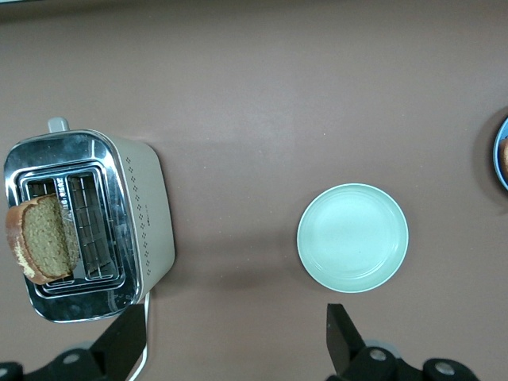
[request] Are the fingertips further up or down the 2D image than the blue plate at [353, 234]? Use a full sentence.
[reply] In the 2D image, the fingertips appear further down.
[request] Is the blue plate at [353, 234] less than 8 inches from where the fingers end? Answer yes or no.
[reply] no
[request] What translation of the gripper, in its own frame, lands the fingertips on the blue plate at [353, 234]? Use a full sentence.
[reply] The fingertips will meet the blue plate at [353, 234] after a gripper-frame move of 7.4 inches to the right, 1.9 inches down and 15.6 inches forward.
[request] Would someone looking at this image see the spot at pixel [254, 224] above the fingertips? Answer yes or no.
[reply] Yes.
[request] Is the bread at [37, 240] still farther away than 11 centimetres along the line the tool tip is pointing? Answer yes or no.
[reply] yes
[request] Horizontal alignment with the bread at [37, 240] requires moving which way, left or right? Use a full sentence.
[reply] Compared with the jaws, the bread at [37, 240] is off to the left.
